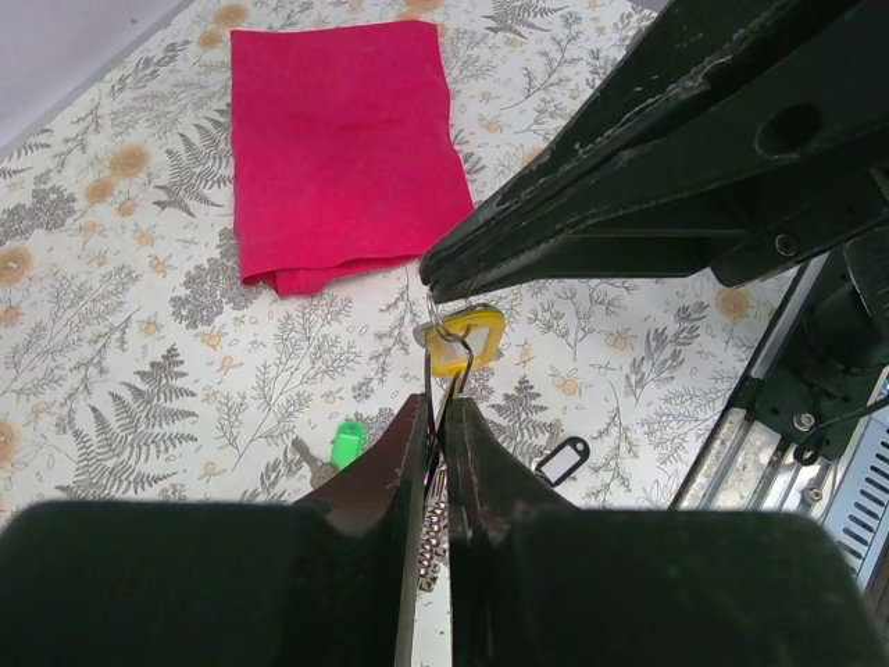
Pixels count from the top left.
[request] If a level laser beam moves upward across the image from its bottom, which of the black-framed oblong plastic key tag at (560,464) or the yellow key tag at (479,325) does it cross first?
(a) the yellow key tag
(b) the black-framed oblong plastic key tag
[reply] (b)
[request] Does `assert z(the yellow key tag at (479,325)) <= z(the black-framed oblong plastic key tag at (560,464))` pass, with z the distance along the camera's optical axis?
(a) yes
(b) no
[reply] (a)
[request] With y measured downward from the top of the image, whose center has the higher y number, the black-framed oblong plastic key tag at (560,464) or the yellow key tag at (479,325)?
(a) the yellow key tag
(b) the black-framed oblong plastic key tag
[reply] (b)
